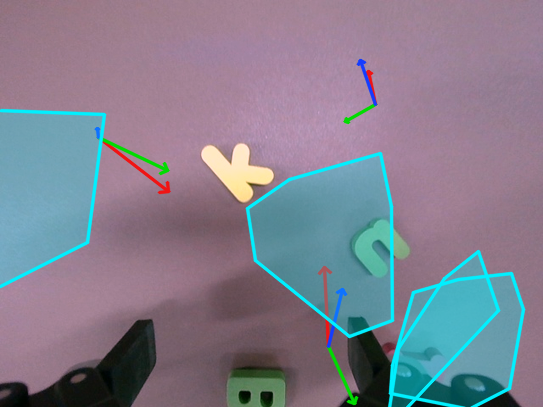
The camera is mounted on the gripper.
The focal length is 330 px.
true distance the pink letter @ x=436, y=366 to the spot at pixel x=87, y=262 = 19 cm.
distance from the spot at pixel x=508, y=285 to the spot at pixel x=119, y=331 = 21 cm.
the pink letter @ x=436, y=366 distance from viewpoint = 17 cm.
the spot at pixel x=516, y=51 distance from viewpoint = 16 cm.
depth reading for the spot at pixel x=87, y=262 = 17 cm.
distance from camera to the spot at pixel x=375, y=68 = 16 cm.
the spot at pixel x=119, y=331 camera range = 17 cm.
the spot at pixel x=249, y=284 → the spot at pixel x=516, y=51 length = 18 cm.
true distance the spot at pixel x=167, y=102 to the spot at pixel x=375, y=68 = 11 cm.
